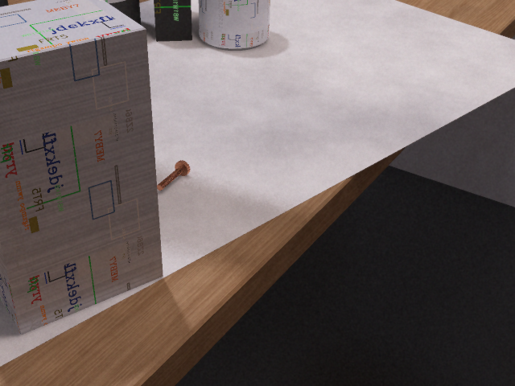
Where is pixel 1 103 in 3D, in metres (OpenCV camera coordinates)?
(-0.119, -0.042, 0.339)

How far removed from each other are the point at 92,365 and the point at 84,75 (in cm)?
15.6

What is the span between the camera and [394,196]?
2.095 m

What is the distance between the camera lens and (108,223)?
410 millimetres

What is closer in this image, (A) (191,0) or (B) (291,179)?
(B) (291,179)

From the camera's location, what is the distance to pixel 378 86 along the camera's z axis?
68.9cm

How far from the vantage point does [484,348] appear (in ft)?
5.276

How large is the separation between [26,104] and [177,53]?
0.409 meters

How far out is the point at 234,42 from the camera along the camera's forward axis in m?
0.742

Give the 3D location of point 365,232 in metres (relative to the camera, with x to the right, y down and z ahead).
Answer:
(0.289, 0.106, 1.949)

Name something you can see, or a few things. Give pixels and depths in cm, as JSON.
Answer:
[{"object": "bolt", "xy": [179, 170], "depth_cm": 54.5}]

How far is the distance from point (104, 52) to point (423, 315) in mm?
1453

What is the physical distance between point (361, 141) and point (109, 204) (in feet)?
0.863

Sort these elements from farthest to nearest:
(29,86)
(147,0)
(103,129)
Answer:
(147,0) → (103,129) → (29,86)

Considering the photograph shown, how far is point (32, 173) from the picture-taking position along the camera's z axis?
366mm

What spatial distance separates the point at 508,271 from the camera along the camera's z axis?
1829 mm

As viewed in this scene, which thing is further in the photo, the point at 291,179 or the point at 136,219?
the point at 291,179

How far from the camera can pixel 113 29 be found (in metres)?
0.362
